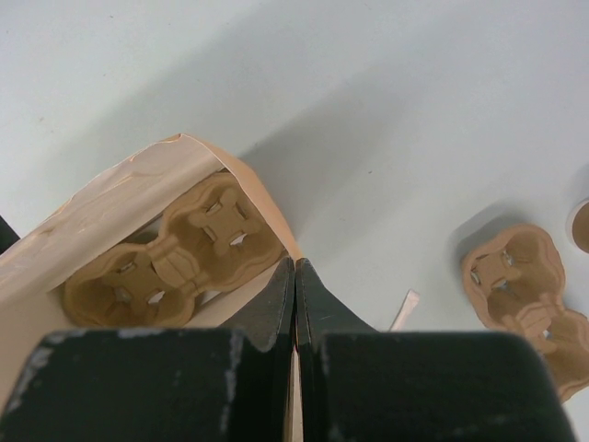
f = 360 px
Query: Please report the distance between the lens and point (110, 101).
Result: 37 centimeters
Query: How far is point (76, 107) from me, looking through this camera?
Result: 36 centimeters
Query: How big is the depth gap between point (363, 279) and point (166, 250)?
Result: 7 centimeters
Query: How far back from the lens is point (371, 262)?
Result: 41 centimeters
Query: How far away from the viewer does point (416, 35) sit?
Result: 38 centimeters
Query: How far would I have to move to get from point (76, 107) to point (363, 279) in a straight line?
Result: 35 centimeters
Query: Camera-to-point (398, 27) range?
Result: 38 centimeters
